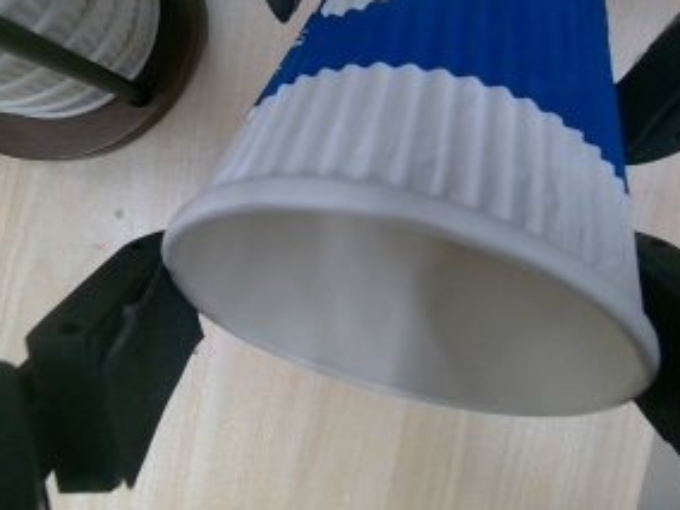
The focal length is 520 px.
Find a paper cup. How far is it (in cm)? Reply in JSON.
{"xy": [451, 216], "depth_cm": 4.7}
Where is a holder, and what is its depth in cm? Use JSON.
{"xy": [85, 135], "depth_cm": 18.5}
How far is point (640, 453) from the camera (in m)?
0.218
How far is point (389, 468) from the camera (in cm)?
21.2
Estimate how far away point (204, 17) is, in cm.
19.5
